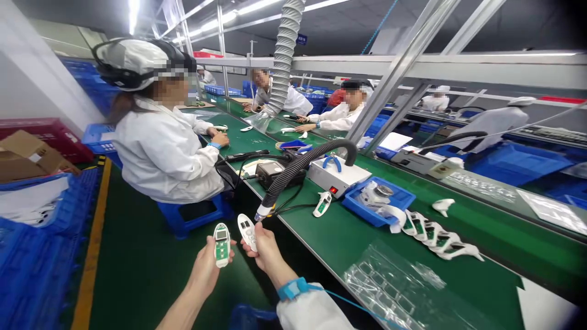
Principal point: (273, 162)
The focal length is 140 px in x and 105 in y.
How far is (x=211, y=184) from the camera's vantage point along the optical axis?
28.80 inches

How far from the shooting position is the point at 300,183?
53.0cm

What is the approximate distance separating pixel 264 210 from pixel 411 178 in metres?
0.91

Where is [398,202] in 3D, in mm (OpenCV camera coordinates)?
(445, 189, 508)

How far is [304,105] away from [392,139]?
108.6 cm

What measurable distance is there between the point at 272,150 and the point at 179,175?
422mm

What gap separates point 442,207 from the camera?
0.50 m

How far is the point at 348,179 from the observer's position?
1.462ft

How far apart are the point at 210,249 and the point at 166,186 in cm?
42.5

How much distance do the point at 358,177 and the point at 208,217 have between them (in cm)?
99.7

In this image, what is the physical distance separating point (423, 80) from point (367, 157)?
1.612ft

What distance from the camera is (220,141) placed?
0.69m

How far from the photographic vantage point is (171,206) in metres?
0.77

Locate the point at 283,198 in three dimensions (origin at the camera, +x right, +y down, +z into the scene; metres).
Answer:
(0.032, 0.158, 0.476)

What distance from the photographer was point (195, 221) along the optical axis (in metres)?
0.94

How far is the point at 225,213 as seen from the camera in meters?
1.09

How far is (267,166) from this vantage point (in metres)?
0.47

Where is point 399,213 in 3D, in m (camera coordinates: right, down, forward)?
(0.340, 0.182, 0.387)
